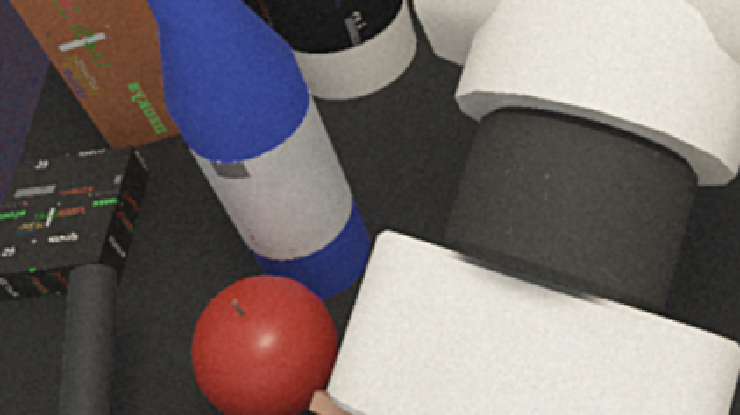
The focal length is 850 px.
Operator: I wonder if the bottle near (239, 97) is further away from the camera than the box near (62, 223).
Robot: nope
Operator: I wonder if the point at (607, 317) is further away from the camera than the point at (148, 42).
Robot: nope
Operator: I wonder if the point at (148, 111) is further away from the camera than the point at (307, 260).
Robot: yep
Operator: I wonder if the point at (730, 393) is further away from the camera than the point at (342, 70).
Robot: nope
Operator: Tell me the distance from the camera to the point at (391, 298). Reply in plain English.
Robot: Its depth is about 24.1 cm.
